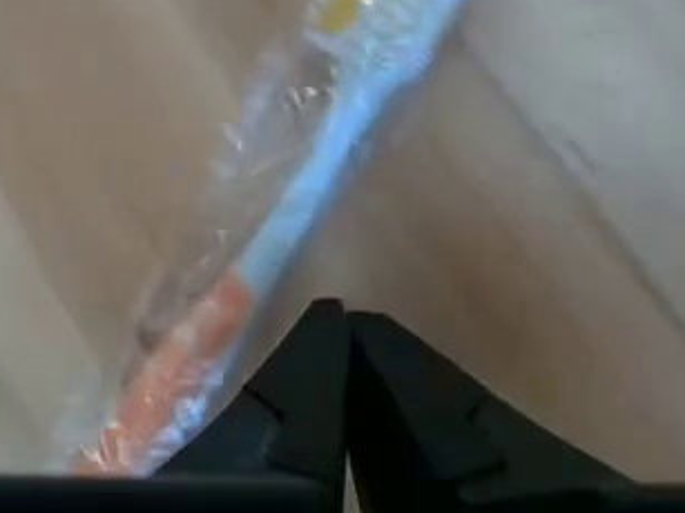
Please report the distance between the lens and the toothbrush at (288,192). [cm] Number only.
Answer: 10.9
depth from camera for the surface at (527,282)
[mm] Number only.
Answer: 105
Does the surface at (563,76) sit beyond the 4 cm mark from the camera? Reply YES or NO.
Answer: YES
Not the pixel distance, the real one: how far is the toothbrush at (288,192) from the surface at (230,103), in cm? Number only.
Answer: 1.7
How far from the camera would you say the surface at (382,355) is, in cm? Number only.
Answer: 8.5
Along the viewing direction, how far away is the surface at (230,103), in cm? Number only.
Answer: 11.1
